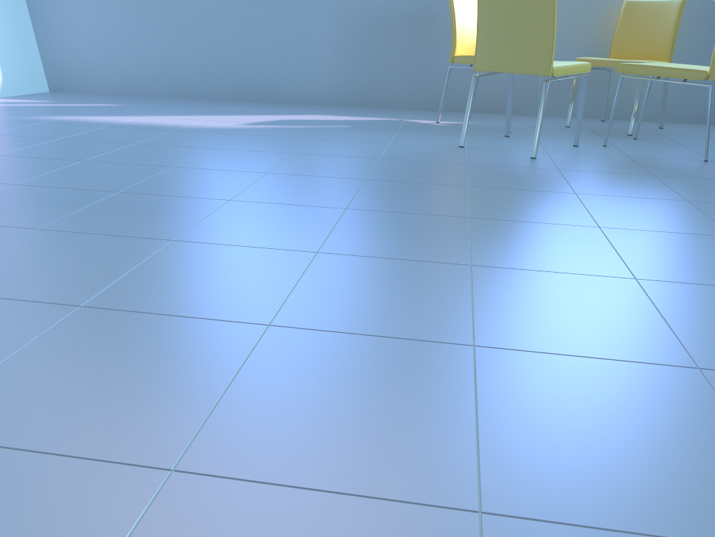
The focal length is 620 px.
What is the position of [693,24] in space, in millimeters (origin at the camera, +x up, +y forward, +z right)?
(1450, 3691, 2000)

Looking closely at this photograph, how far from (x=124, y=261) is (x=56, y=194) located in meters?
0.67

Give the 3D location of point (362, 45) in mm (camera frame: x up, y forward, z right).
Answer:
(1447, 4029, 34)

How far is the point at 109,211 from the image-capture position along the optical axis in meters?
1.69

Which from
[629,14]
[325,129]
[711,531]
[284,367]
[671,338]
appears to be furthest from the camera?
[629,14]

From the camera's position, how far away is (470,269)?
4.49 ft

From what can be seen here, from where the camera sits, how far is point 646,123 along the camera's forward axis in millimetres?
3841

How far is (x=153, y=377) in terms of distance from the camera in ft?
2.97

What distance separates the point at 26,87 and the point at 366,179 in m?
3.25

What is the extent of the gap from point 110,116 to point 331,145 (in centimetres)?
142

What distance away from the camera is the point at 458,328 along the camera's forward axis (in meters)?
1.09

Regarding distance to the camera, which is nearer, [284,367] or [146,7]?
[284,367]

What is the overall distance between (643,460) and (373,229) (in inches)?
38.0

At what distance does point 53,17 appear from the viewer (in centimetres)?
428

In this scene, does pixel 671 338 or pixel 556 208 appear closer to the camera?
pixel 671 338

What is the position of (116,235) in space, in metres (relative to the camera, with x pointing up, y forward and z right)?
(0.08, 1.51, -0.59)

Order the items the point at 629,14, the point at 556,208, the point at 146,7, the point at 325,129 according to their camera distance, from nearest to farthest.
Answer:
the point at 556,208 → the point at 325,129 → the point at 629,14 → the point at 146,7

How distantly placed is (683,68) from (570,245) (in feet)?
5.33

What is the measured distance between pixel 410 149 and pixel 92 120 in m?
1.72

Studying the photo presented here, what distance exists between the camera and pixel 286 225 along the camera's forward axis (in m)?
1.63

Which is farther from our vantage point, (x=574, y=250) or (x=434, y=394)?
(x=574, y=250)

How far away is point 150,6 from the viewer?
4.15m

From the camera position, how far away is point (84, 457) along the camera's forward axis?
74 centimetres
